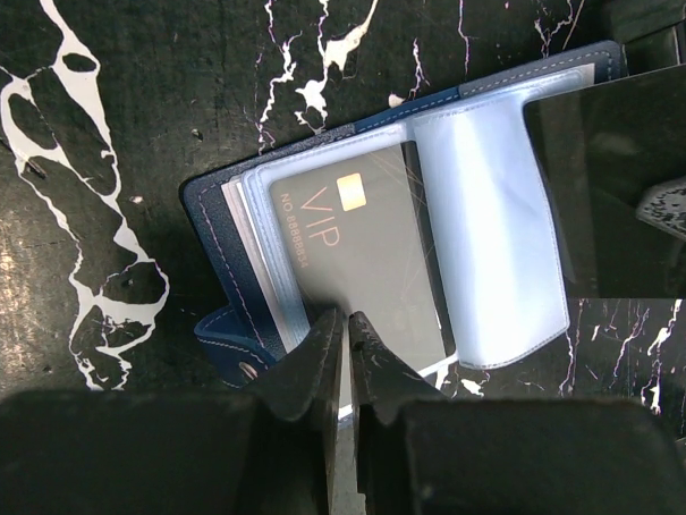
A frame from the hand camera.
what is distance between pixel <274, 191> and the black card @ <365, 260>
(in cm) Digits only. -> 3.9
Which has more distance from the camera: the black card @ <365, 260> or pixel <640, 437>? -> black card @ <365, 260>
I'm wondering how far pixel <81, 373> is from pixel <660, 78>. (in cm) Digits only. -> 19.8
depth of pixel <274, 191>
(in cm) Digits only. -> 13.7
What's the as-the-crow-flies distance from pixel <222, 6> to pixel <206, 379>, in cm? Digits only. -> 11.5
